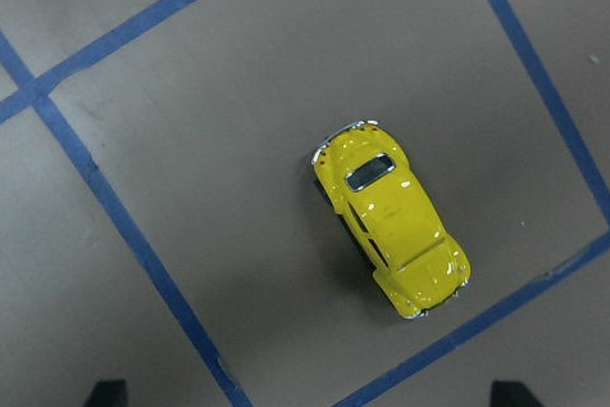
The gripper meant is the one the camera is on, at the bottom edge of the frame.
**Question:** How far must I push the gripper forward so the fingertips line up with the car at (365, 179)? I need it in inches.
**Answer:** 5.7 in

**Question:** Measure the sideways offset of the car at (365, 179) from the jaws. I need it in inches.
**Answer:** right by 1.6 in

